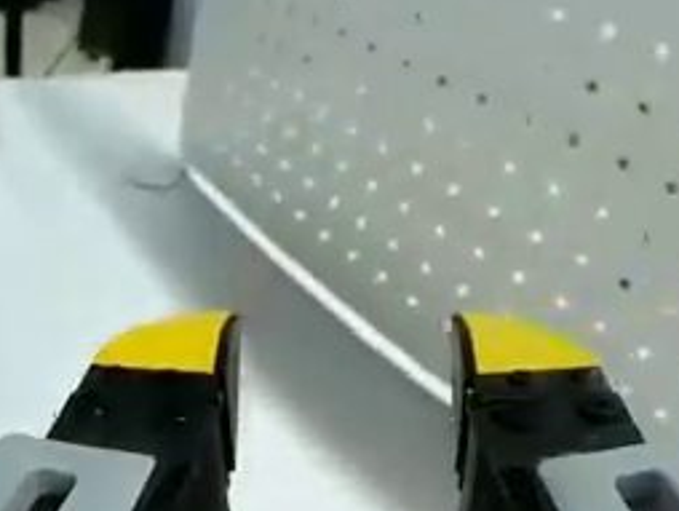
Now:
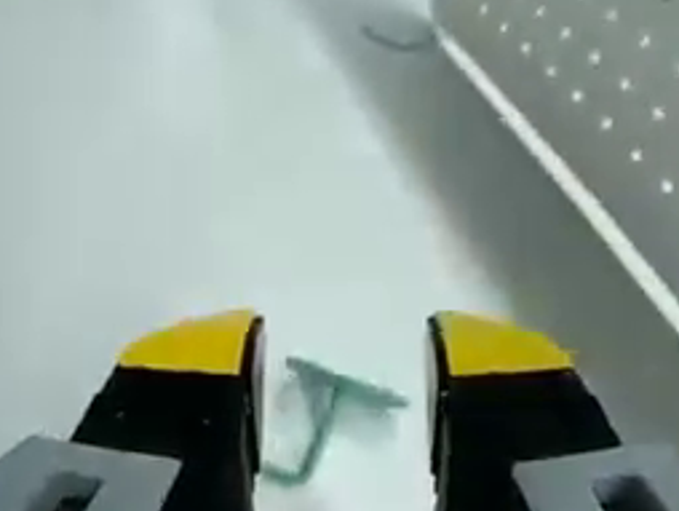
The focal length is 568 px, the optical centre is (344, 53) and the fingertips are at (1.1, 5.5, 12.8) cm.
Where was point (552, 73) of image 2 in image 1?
[299, 190]
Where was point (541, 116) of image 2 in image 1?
[292, 232]
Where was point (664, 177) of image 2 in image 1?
[422, 261]
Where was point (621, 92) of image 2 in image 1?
[363, 196]
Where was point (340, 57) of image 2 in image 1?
[111, 207]
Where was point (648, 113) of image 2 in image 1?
[393, 210]
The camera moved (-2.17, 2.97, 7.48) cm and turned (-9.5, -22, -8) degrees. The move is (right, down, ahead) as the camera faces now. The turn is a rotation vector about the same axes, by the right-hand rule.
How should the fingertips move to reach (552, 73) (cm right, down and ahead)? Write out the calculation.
In image 1: (299, 190)
Lens distortion: too large to triangulate
Depth by eye ≈ 31.5 cm
Right of the camera ≈ 12.1 cm
Down from the camera ≈ 1.2 cm
Offset = (right, down, depth) − fingertips = (12.1, 1.2, 31.5) − (1.1, 5.5, 12.8) = (11.0, -4.3, 18.7) cm
Between the fingers? no
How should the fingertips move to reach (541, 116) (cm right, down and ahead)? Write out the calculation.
In image 1: (292, 232)
Lens distortion: too large to triangulate
Depth by eye ≈ 32.3 cm
Right of the camera ≈ 11.8 cm
Down from the camera ≈ 3.7 cm
Offset = (right, down, depth) − fingertips = (11.8, 3.7, 32.3) − (1.1, 5.5, 12.8) = (10.7, -1.8, 19.5) cm
Between the fingers? no
